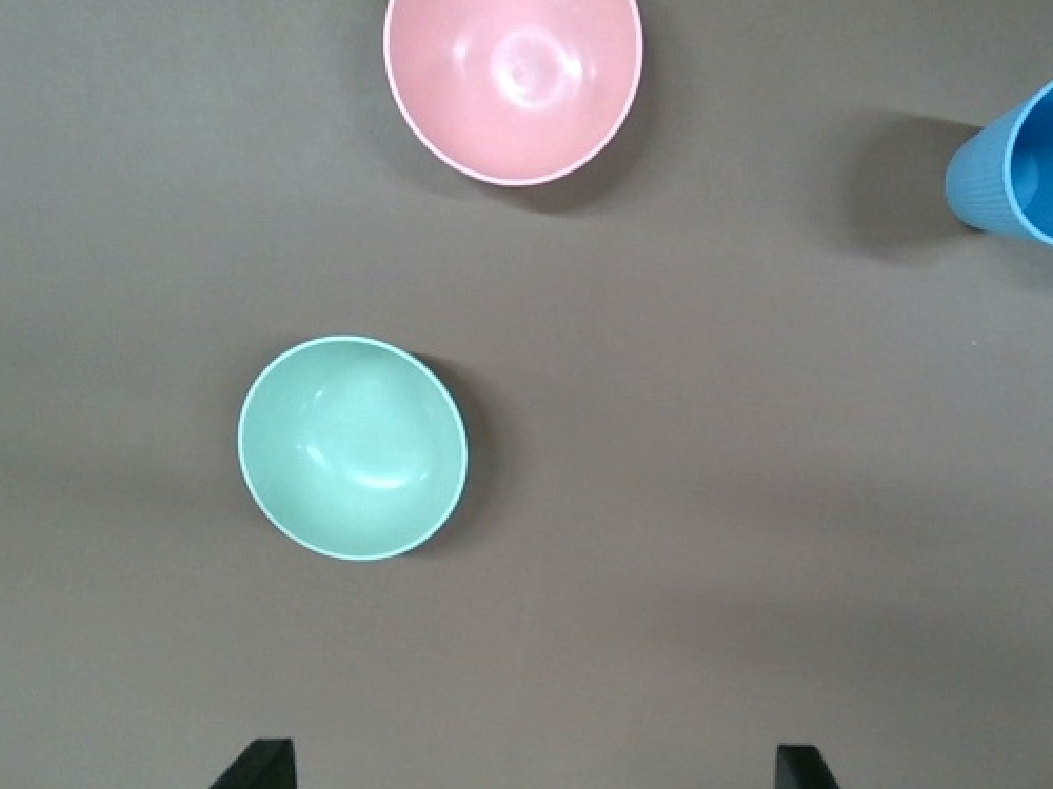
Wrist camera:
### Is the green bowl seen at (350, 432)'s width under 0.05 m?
no

